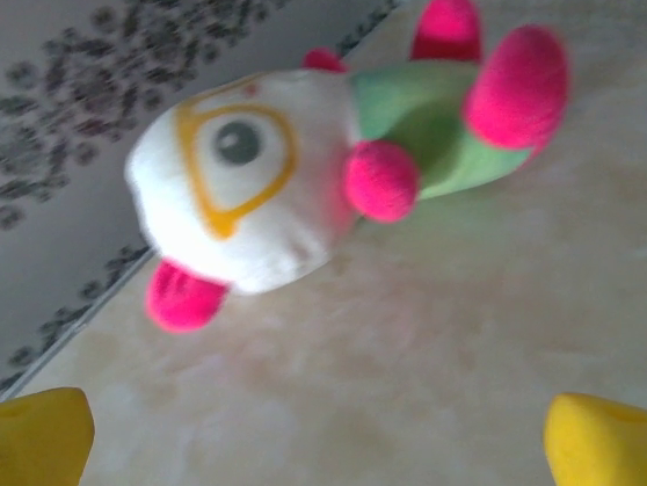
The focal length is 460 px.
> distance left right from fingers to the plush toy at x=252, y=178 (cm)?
Close to 2.5 centimeters left.
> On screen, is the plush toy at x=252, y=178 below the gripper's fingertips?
No.
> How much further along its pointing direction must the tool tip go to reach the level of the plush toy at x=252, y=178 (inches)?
Roughly 3.9 inches ahead of the tips.
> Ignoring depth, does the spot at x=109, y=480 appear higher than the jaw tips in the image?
No.
